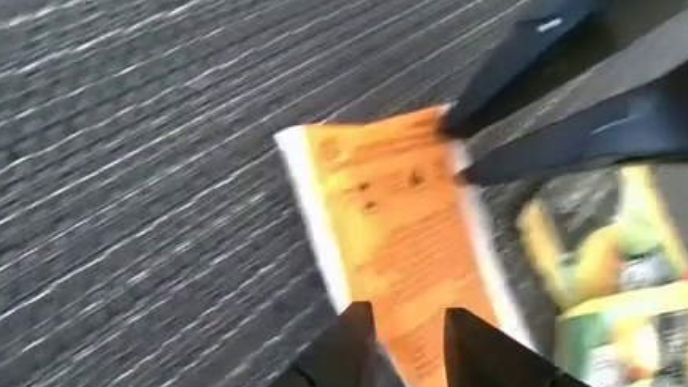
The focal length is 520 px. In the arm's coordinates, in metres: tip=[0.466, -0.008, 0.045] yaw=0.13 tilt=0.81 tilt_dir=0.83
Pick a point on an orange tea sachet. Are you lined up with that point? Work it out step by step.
Orange tea sachet: at (389, 227)
Going straight down, the gripper lands at: (350, 324)
Error right in the picture ≈ 0.009 m
Error up in the picture ≈ 0.025 m
Picture right, in the arm's axes = (cos(yaw), sin(yaw)) = (cos(0.13), sin(0.13)) = (0.992, 0.130)
Picture up, in the arm's axes = (-sin(yaw), cos(yaw)) = (-0.130, 0.992)
Move = error right × picture right + error up × picture up = 0.009 × (0.992, 0.130) + 0.025 × (-0.130, 0.992) = (0.006, 0.026) m
New position = tip + move = (0.466, -0.008) + (0.006, 0.026) = (0.472, 0.018) m
Distance to move = √(0.006² + 0.026²) = 0.027 m
Lined up (within 0.02 m)? 0.027 ≥ 0.02, so no
